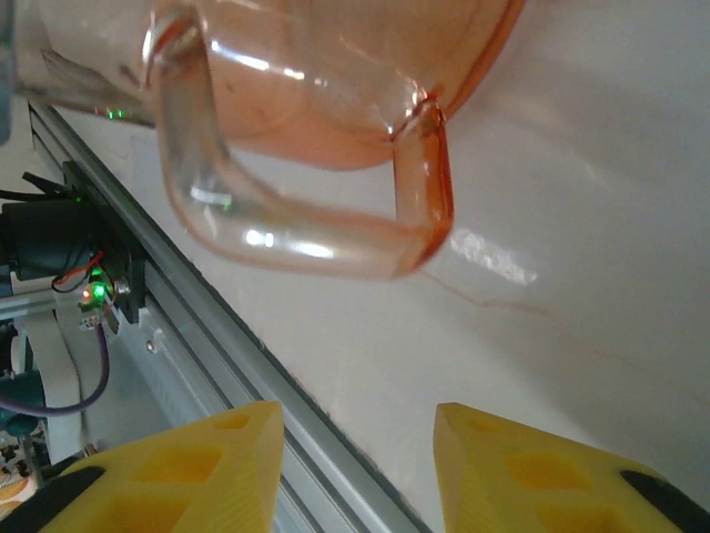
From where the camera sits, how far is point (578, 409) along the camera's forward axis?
3.76 inches

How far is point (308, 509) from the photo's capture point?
7.62 inches

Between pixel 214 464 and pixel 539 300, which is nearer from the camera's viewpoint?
pixel 214 464

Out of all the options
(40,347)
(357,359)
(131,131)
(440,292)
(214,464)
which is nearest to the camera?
(214,464)

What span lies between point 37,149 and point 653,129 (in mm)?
702

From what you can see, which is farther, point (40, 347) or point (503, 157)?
point (40, 347)

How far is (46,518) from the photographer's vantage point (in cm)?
5.3

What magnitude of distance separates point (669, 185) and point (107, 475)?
0.334ft

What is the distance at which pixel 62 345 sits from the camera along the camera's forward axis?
663 millimetres

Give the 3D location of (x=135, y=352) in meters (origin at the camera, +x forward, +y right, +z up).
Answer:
(0.379, -0.190, -0.075)

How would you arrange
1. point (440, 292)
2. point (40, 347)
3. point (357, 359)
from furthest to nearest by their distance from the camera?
point (40, 347) → point (357, 359) → point (440, 292)

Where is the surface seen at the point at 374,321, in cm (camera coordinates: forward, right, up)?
(14.1, 0.7, -1.8)

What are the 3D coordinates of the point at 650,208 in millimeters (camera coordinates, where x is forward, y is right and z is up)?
(79, 54, 11)

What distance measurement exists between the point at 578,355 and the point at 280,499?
0.575 feet

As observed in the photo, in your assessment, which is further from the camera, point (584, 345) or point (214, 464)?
point (584, 345)

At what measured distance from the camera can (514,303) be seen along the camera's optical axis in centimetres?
10.3

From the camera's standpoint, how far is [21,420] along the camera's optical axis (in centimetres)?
65.9

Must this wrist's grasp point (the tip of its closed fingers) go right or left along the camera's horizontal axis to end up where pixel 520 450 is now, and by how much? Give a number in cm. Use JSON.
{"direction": "right", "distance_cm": 2.6}

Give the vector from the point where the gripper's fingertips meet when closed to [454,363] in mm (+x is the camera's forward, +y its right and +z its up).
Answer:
(26, 26, 7)

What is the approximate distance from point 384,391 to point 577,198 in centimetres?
8.6

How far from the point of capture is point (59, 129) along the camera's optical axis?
0.45 meters

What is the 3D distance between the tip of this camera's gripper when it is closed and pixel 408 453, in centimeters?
5.6

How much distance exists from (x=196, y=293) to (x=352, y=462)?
0.462 feet

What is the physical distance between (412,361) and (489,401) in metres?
0.03

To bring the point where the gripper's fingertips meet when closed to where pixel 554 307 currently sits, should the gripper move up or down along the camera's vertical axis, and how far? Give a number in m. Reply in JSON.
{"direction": "up", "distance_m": 0.025}

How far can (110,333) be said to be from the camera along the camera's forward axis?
0.43 meters

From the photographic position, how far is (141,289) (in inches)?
12.85
